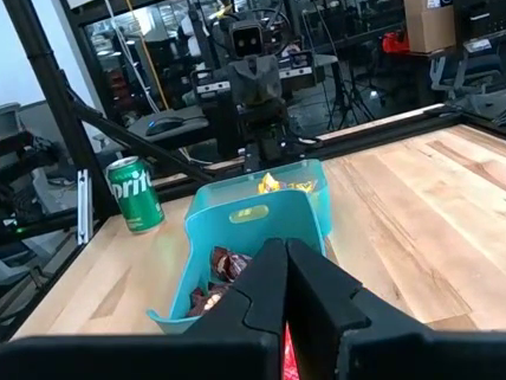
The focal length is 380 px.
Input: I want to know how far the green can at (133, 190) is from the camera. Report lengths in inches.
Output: It's roughly 24.6 in from the lens.
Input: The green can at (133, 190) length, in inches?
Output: Around 4.9 in long.
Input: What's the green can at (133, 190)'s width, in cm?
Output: Probably around 6.1 cm.
